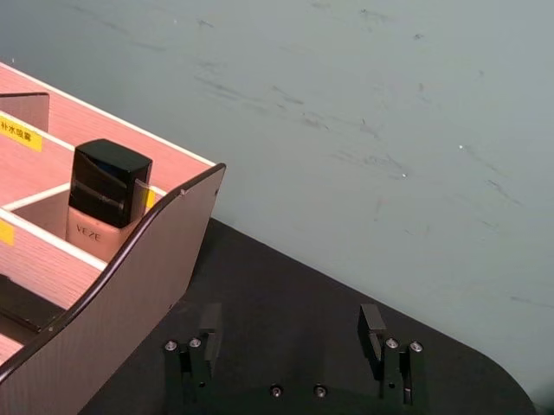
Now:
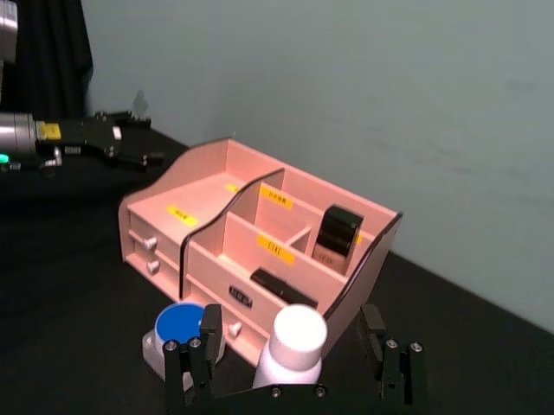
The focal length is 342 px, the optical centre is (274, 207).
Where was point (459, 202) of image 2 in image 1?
[306, 163]
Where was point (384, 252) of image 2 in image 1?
[202, 223]
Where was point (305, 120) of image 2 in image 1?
[114, 47]
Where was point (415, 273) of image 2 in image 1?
[255, 253]
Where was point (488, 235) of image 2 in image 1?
[337, 203]
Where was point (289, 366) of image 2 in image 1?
out of view
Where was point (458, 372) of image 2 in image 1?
[298, 380]
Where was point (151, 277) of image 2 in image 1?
out of view
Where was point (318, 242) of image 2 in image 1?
[71, 204]
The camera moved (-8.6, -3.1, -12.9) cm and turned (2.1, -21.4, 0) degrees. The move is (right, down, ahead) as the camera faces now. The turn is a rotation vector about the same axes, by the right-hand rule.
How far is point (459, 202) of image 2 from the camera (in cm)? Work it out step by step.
In image 1: (306, 163)
Lens distortion: small
With the camera's turn undone = (306, 163) rotated by (-2.1, 21.4, 0) degrees = (446, 172)
Disparity in y = 172 - 202 = -30 px
Pixels from centre = 172 - 207 = -35 px
Depth = (focal length × move down - pixels from centre × move ahead) / disparity = (342 × (-3.1) - (-35) × (-12.9)) / (-30) = (-1060.2 - 451.5) / (-30) = -1511.7 / (-30) = 50.4 cm
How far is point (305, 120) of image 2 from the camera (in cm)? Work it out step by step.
In image 1: (114, 47)
Lens distortion: small
With the camera's turn undone = (114, 47) rotated by (-2.1, 21.4, 0) degrees = (253, 76)
Disparity in x = 253 - 305 = -52 px
Pixels from centre = 253 - 274 = -21 px
Depth = (focal length × move right - pixels from centre × move ahead) / disparity = (342 × (-8.6) - (-21) × (-12.9)) / (-52) = (-2941.2 - 270.9) / (-52) = -3212.1 / (-52) = 61.8 cm
